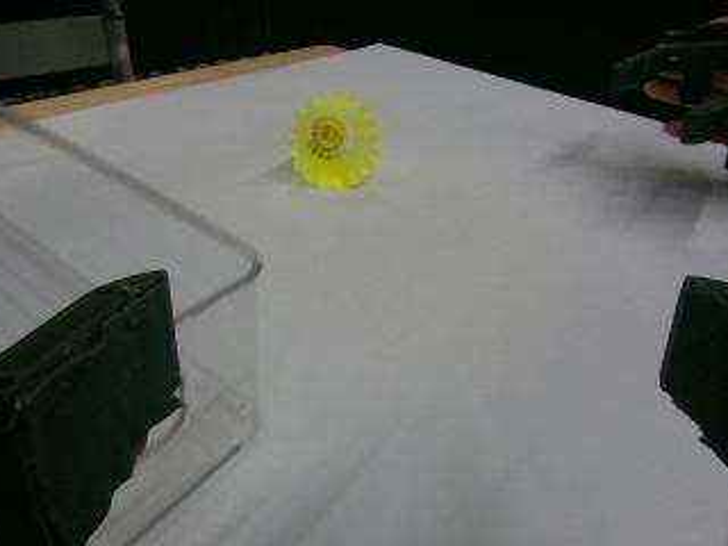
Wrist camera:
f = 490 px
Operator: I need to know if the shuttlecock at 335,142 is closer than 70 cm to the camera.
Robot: yes
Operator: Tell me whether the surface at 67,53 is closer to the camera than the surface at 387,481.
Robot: no
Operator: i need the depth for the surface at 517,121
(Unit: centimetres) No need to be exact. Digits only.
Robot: 50
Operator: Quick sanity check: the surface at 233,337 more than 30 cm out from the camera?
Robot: no
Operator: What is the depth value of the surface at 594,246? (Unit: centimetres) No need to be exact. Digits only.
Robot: 32
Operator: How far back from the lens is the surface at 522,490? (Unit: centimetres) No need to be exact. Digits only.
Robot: 18
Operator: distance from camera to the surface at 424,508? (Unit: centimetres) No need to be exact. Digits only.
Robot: 17
